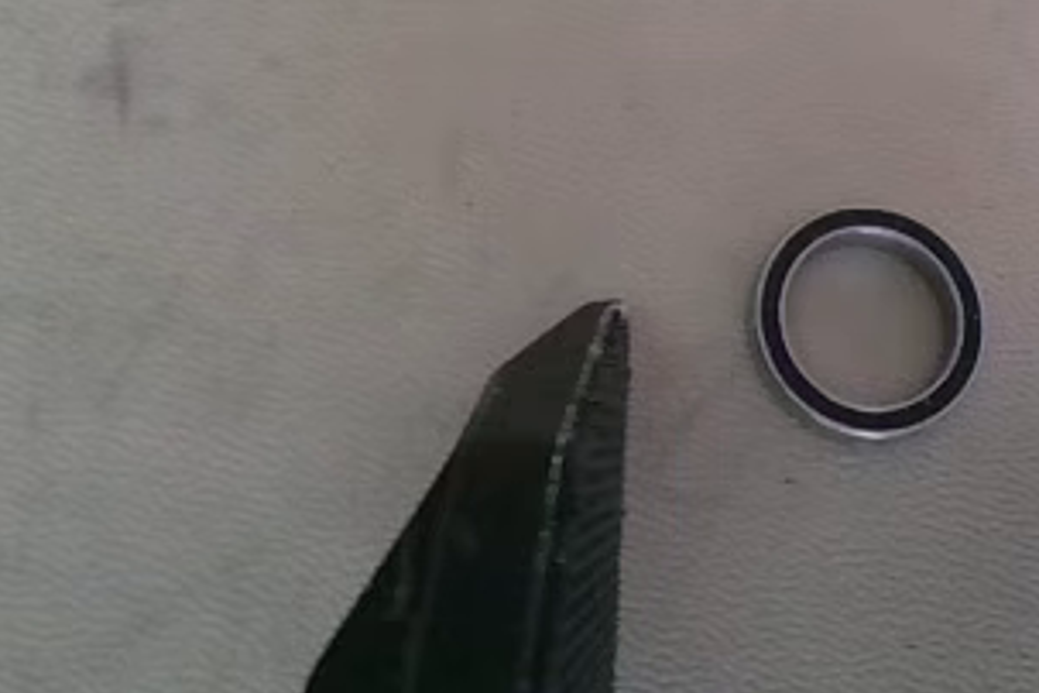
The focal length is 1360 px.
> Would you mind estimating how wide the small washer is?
0.7 inches
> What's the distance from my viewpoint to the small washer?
4.4 inches
